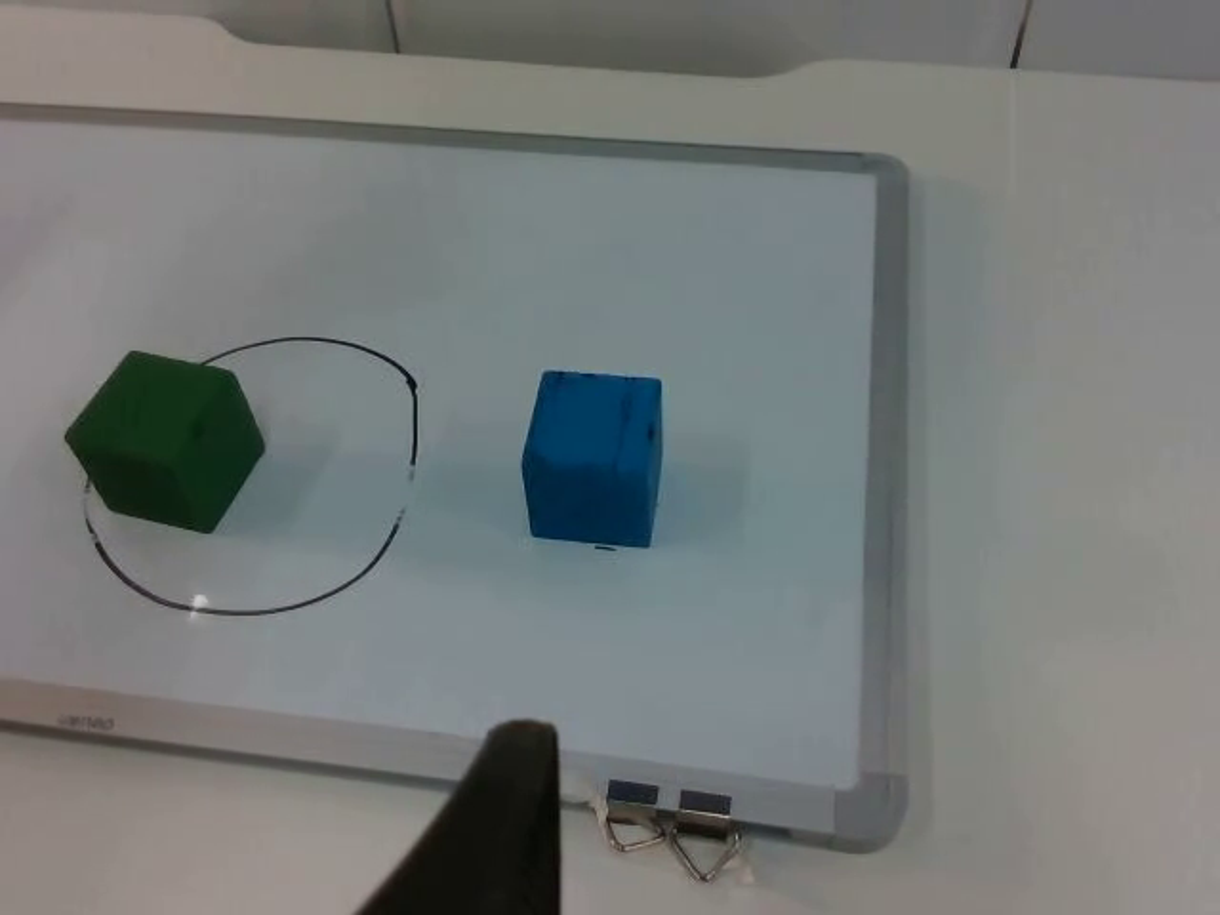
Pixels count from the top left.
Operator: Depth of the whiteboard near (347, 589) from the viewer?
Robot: 46.3 centimeters
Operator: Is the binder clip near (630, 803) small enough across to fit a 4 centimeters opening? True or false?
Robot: True
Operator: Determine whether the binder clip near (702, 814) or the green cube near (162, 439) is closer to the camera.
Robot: The binder clip
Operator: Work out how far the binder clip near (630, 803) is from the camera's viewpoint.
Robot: 39.6 centimeters
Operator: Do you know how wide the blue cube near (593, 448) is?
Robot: 5.3 centimeters
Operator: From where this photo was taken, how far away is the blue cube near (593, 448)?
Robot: 43.8 centimeters
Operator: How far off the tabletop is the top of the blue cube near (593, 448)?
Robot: 5.7 centimeters
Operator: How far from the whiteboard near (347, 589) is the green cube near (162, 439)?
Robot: 9.1 centimeters
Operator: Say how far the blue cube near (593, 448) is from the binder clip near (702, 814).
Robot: 13.9 centimeters
